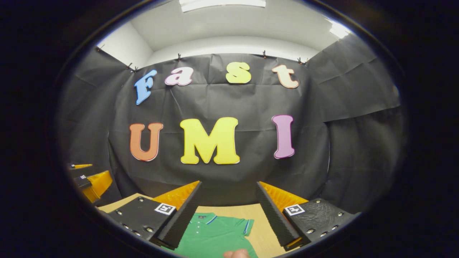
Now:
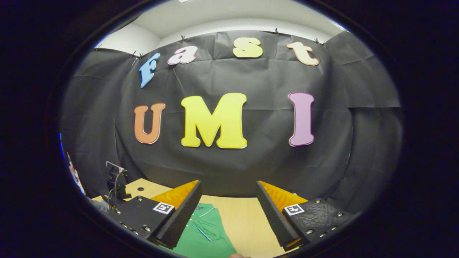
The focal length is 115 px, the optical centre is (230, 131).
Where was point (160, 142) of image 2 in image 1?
[158, 159]
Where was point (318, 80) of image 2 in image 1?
[297, 101]
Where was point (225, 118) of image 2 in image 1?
[220, 139]
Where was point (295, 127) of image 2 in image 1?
[278, 143]
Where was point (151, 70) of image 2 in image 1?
[147, 88]
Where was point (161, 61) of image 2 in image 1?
[157, 79]
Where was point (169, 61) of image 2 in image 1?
[166, 81]
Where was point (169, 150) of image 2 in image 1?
[168, 167]
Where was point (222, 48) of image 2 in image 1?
[216, 73]
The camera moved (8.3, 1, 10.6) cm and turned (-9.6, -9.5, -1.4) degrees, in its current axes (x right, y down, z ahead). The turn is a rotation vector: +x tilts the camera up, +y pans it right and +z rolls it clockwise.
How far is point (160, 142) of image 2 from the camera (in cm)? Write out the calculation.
Same point in image 1: (158, 159)
Lens distortion: too large to triangulate
Depth by eye ≈ 64.2 cm
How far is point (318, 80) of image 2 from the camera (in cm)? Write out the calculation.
Same point in image 1: (297, 101)
Lens distortion: too large to triangulate
Depth by eye ≈ 49.8 cm
